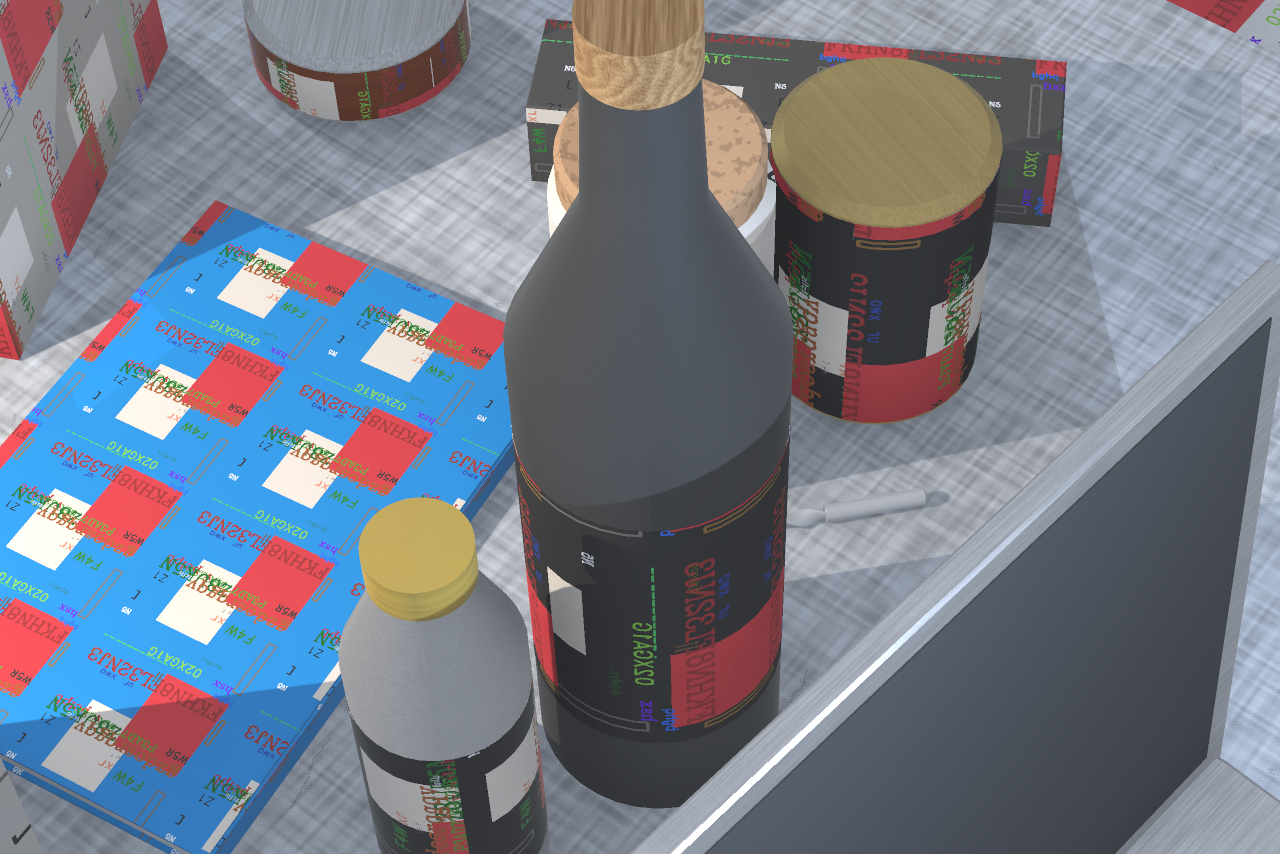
The can at (883, 234) appears at a camera distance of eighty centimetres.
In this image, the depth of the bottle at (441, 692) is roughly sixty-seven centimetres.
In the real scene, the bottle at (441, 692) and the can at (883, 234) are separated by twenty-two centimetres, point to point.
Looking at pixel (1147, 818) and pixel (1079, 653), the one further back is pixel (1147, 818).
